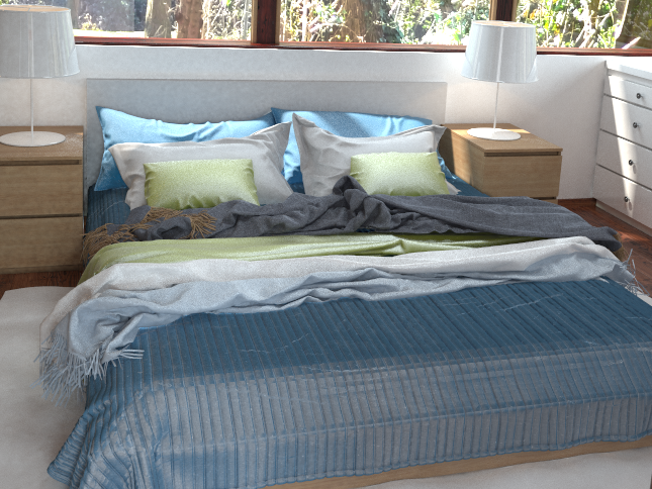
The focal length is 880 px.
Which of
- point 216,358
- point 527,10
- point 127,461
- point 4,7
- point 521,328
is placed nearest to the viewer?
point 127,461

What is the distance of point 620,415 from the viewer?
2.66m

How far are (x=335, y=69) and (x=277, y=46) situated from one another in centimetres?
33

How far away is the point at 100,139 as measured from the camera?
14.3ft

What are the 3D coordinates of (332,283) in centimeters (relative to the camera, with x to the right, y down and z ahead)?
(2, 12, 298)

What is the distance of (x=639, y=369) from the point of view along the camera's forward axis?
2.71 metres

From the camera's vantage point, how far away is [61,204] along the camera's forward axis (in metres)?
3.82

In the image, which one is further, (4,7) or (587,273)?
(4,7)

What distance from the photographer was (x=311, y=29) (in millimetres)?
4603

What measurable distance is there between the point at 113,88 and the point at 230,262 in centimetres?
165

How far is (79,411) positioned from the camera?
9.26ft

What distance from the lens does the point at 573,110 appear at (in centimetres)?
500

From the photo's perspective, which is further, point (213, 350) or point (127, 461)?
point (213, 350)

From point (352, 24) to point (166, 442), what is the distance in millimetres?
2905

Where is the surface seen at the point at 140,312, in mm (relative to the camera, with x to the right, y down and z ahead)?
(-547, 195, 2702)

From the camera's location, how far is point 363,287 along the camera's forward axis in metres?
3.03

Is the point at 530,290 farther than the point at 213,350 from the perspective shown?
Yes

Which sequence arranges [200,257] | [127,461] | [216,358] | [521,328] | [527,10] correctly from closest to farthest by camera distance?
[127,461] < [216,358] < [521,328] < [200,257] < [527,10]

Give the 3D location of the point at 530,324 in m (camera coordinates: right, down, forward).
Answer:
(0.65, 0.25, 2.86)

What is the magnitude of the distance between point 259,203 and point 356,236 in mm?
614

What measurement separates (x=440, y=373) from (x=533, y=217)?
1.11 m

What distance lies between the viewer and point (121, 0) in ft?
14.2

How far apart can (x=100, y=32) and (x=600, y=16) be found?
2833 mm
